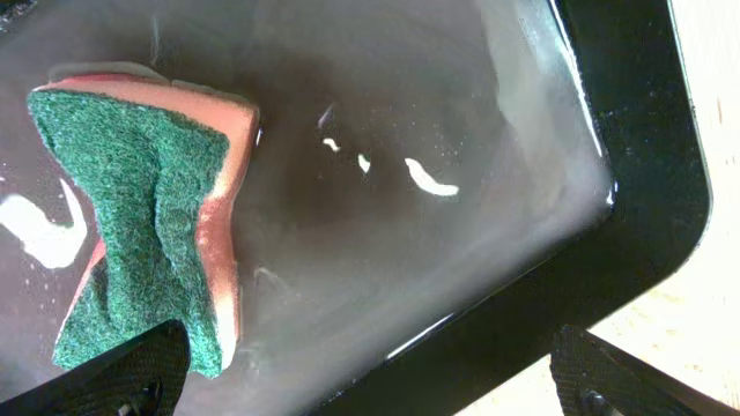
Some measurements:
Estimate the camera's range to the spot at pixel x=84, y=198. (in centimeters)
Somewhere near 12.2 cm.
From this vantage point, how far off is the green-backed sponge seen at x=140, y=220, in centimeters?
It's about 10.2 cm away.
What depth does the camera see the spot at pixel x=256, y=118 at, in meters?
It's 0.122 m away.
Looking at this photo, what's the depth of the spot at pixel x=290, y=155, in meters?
It's roughly 0.131 m from the lens.
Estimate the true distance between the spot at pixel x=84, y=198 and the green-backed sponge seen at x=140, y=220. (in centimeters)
Around 3.8 cm.
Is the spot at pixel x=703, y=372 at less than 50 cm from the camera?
yes
